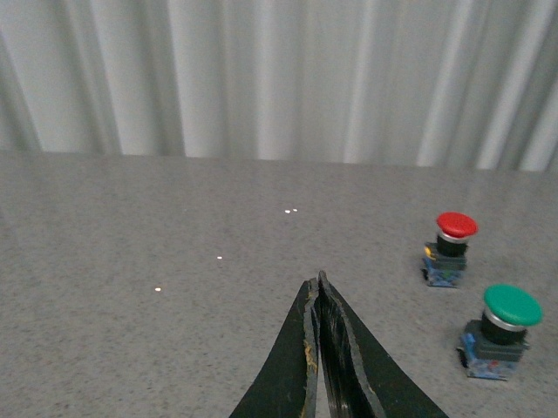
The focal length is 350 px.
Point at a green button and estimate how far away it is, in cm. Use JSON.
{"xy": [508, 302], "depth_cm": 24.6}
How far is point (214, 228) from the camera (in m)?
0.471
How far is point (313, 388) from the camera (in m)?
0.063
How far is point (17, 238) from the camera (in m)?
0.449
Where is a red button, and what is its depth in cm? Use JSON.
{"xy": [454, 224], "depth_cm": 33.8}
